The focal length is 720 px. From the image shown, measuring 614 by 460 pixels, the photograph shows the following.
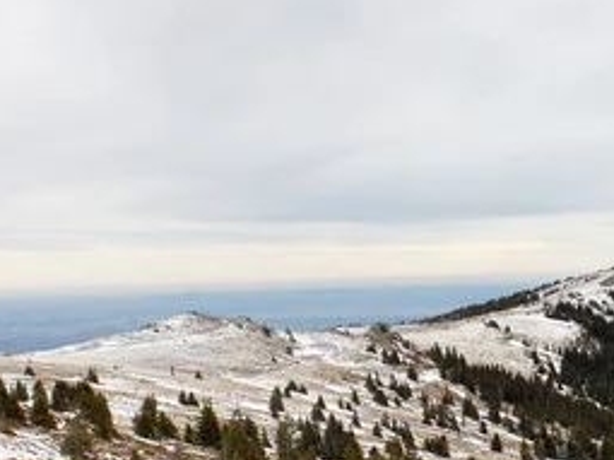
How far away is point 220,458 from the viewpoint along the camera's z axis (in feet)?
175

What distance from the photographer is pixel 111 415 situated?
2558 inches

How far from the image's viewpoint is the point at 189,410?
80136 millimetres

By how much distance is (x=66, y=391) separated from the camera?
70.3 m

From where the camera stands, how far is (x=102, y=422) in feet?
192
